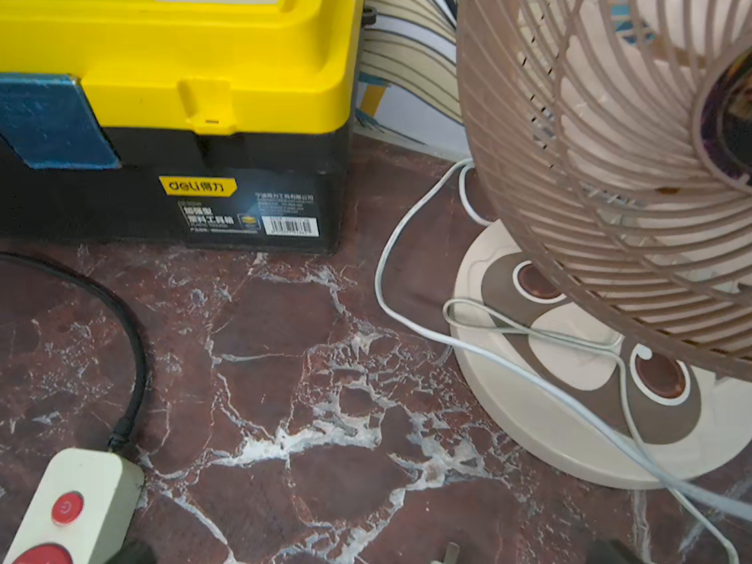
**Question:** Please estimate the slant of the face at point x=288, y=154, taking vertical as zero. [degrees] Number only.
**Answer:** 1

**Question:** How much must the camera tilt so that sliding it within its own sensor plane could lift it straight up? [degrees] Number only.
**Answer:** 54

